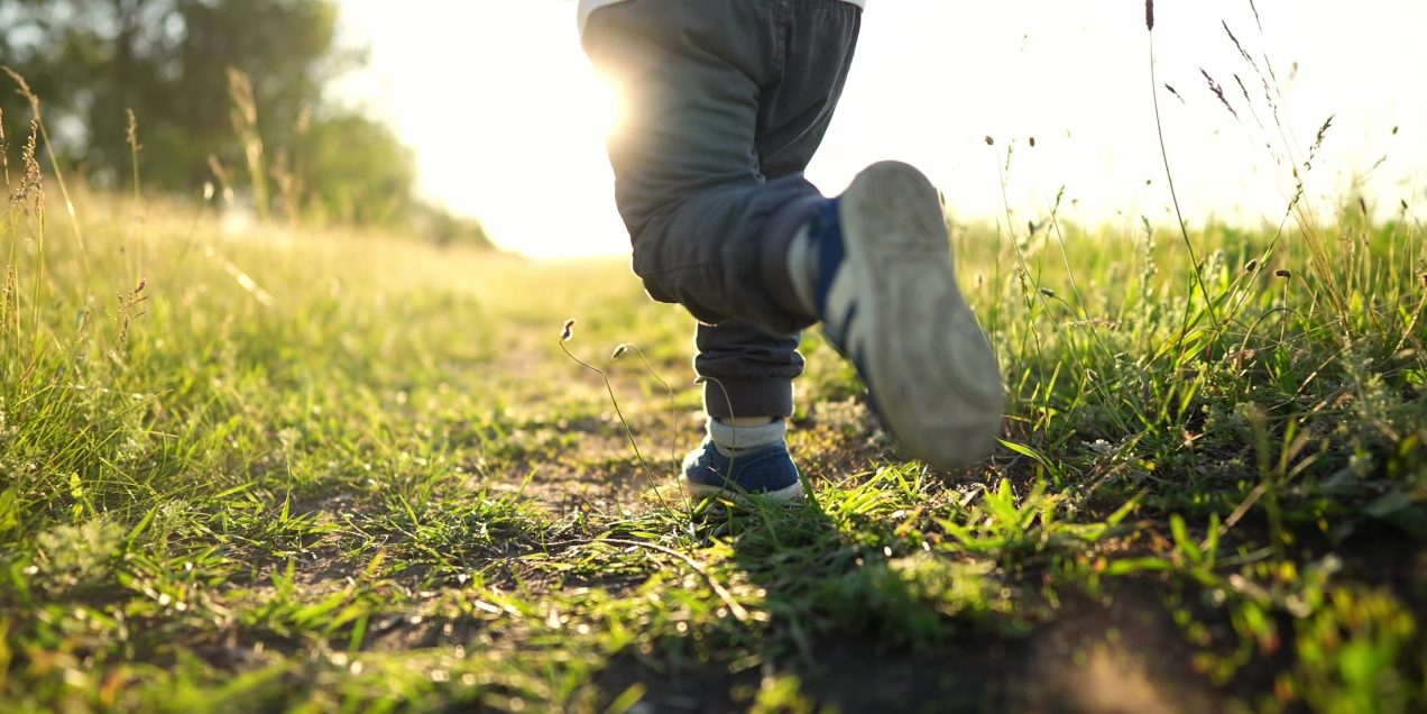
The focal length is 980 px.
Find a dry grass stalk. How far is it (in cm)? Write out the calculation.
Position in the image: (248, 135)
Edge pixels: (236, 67), (266, 220)
Size in pixels = sqrt((266 - 236)^2 + (220 - 67)^2) = 156 px
Real size: about 20.2 cm
Depth = focal length * real size / size in pixels = 980 * 20.2 / 156 = 126.9 cm
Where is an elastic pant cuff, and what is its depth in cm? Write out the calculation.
Position in the image: (749, 397)
Edge pixels: (703, 397), (792, 397)
Size in pixels = 792 - 703 = 89 px
Real size: about 6.4 cm
Depth = focal length * real size / size in pixels = 980 * 6.4 / 89 = 70.5 cm
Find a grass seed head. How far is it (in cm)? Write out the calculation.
Position in the image: (29, 171)
Edge pixels: (22, 201), (35, 121)
Size in pixels = sqrt((35 - 22)^2 + (201 - 121)^2) = 81 px
Real size: about 5.5 cm
Depth = focal length * real size / size in pixels = 980 * 5.5 / 81 = 66.5 cm
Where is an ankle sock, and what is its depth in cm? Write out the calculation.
Position in the image: (803, 267)
Edge pixels: (803, 225), (807, 314)
Size in pixels = sqrt((807 - 803)^2 + (314 - 225)^2) = 89 px
Real size: about 4.7 cm
Depth = focal length * real size / size in pixels = 980 * 4.7 / 89 = 51.8 cm
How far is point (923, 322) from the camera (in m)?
0.491
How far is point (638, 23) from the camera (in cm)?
61.5
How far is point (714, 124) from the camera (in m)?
0.608
